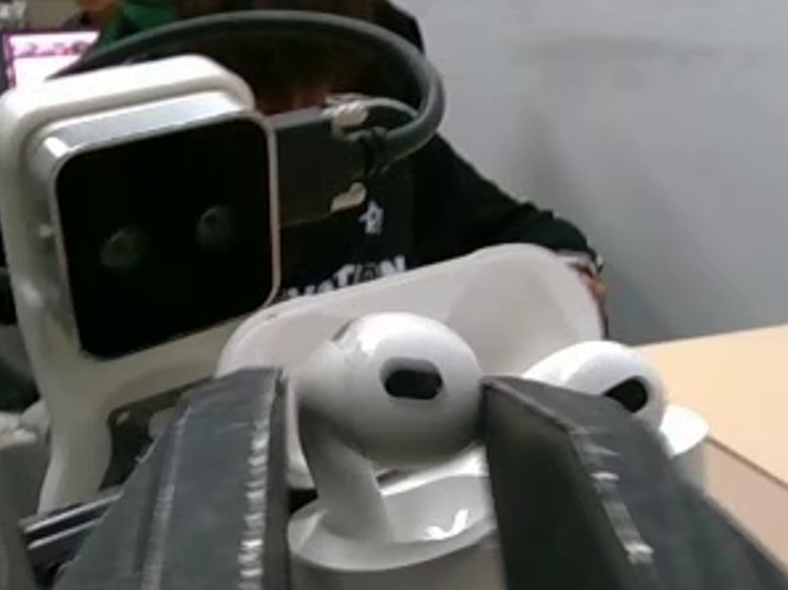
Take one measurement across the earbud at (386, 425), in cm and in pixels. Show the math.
Real span ≈ 1.7 cm
Opposite edges: (307, 359), (433, 464)
Apparent span = √((433 − 307)² + (464 − 359)²) = 164 px
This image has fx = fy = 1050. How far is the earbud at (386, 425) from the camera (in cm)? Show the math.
Distance from the camera = focal length × real span / apparent span = 1050 × 1.7 / 164 = 10.9 cm
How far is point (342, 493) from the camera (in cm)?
11.9
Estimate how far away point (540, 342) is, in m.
0.130
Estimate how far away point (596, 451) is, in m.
0.076
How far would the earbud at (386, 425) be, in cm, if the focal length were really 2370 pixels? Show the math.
Distance from the camera = focal length × real span / apparent span = 2370 × 1.7 / 164 = 24.6 cm
